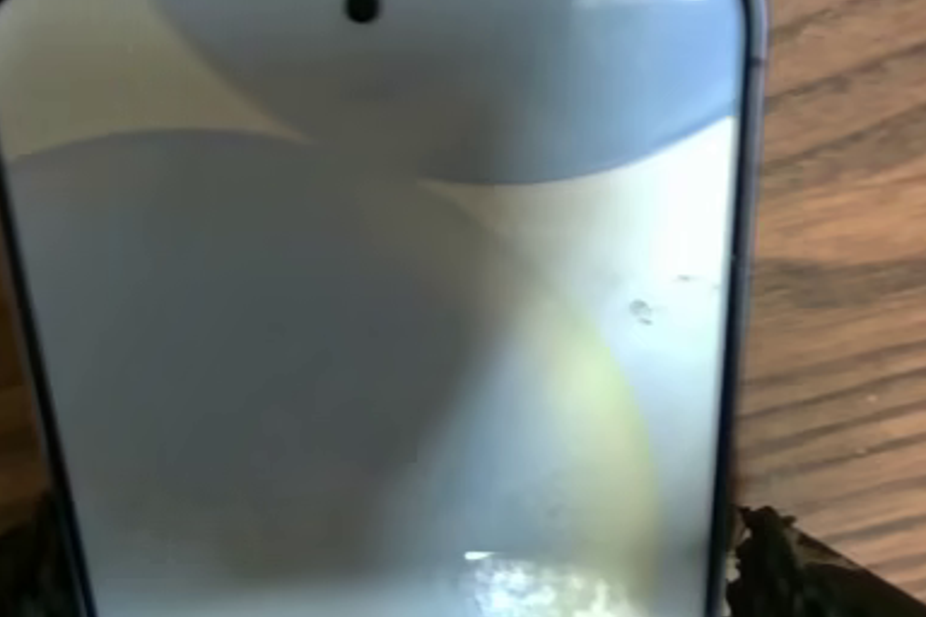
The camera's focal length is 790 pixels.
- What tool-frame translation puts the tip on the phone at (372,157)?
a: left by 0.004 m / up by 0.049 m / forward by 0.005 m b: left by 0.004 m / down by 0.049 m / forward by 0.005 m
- a
